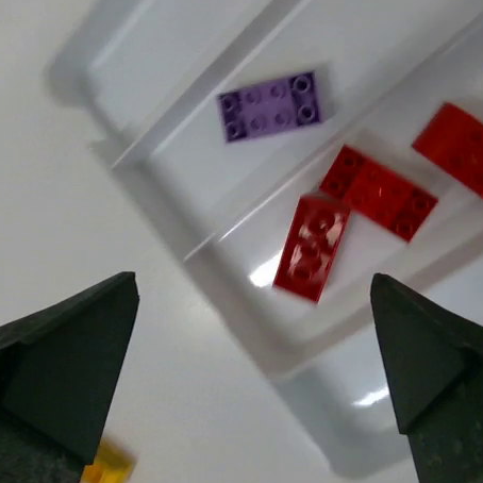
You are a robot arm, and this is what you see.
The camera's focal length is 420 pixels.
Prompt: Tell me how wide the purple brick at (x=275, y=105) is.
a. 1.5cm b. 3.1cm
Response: b. 3.1cm

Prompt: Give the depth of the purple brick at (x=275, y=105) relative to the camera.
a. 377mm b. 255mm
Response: b. 255mm

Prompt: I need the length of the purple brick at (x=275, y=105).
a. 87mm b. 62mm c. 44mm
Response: b. 62mm

